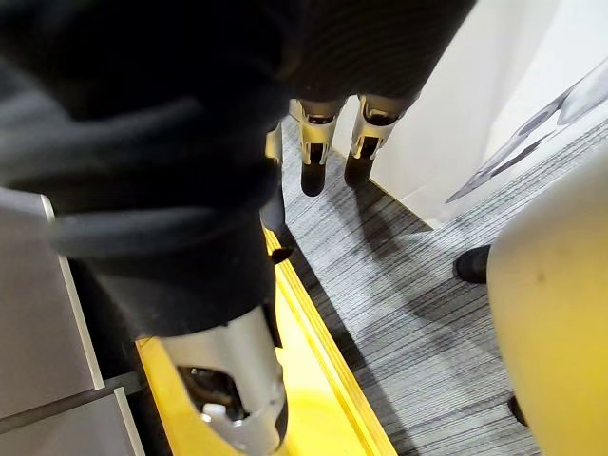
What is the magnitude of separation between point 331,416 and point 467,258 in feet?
1.116

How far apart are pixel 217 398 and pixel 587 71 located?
321mm

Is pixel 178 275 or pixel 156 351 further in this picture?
pixel 156 351

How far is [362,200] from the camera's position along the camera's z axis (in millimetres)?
604

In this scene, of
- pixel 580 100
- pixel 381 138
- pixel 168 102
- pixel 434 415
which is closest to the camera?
pixel 168 102

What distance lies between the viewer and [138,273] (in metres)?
0.061

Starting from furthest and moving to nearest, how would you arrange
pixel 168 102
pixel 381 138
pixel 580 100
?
pixel 580 100 → pixel 381 138 → pixel 168 102

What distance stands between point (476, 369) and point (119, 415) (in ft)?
3.027

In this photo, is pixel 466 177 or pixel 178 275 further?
pixel 466 177

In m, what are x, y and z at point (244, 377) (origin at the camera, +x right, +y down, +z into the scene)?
(-0.014, 0.038, 0.078)

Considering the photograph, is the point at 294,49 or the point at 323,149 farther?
the point at 323,149

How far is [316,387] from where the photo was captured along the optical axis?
1.475ft

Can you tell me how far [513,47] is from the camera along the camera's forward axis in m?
0.140

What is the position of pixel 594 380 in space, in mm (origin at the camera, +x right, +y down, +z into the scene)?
(135, 64, 124)

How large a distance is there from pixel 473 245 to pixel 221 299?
543mm

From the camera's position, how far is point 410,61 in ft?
0.214

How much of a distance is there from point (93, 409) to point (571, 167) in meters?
1.181

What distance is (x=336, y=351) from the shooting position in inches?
18.78

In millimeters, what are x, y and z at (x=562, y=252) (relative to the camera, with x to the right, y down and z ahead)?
(139, 7, 146)

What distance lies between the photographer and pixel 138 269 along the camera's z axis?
0.198 ft

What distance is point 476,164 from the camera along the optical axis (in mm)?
287

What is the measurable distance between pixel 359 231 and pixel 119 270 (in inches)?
22.61

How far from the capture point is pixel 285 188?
2.309 feet
